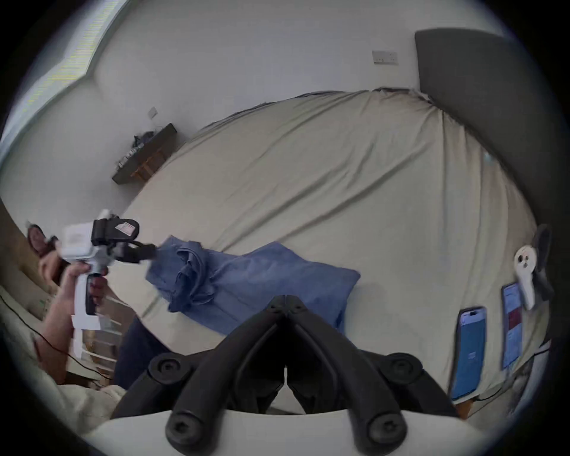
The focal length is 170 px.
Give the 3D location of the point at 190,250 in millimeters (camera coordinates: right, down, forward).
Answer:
(-169, 39, 270)

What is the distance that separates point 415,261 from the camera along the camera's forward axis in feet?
0.723

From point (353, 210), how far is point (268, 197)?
0.202 metres

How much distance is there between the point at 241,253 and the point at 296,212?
14.1 centimetres

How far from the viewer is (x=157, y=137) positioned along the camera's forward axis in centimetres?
119.9

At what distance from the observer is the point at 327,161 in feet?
1.403

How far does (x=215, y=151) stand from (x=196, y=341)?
80.5 centimetres

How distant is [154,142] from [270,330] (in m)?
1.901

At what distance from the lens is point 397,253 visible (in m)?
0.238

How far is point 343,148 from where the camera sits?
1.467 feet

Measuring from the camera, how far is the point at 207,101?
1.114m

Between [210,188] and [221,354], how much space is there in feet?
1.853

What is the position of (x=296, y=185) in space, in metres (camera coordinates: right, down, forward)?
(0.029, -0.104, 0.402)

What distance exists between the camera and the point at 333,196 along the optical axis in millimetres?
348

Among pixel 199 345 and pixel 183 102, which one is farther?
pixel 183 102

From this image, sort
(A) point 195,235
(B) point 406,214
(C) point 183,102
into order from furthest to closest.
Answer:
(C) point 183,102 → (A) point 195,235 → (B) point 406,214

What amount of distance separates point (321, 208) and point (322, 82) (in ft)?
3.768

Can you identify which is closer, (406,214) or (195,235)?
(406,214)

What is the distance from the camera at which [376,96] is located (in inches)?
27.61

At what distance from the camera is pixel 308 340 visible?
6.6 cm

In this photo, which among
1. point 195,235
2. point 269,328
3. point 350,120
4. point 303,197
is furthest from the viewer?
point 350,120

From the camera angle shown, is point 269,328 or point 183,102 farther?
point 183,102

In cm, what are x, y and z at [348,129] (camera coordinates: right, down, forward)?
(22.8, -35.3, 51.0)
